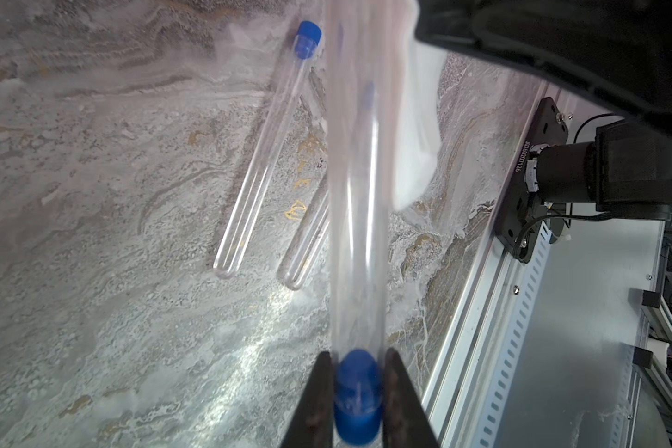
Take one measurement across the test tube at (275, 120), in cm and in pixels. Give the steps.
True size: about 16.1 cm
Edge pixels: (221, 277), (310, 21)
Size in the image = sqrt((310 - 221)^2 + (277 - 21)^2) = 271 px
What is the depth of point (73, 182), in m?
0.149
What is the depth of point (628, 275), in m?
0.585
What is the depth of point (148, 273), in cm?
16.4
